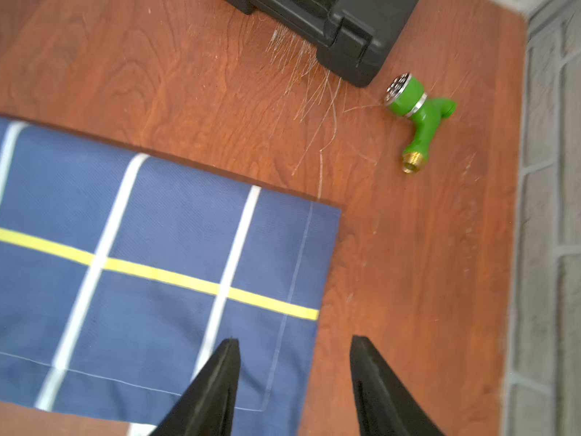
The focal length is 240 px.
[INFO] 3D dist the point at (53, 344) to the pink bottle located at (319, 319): Not in the image
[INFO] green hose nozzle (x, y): (418, 113)
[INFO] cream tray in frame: 0
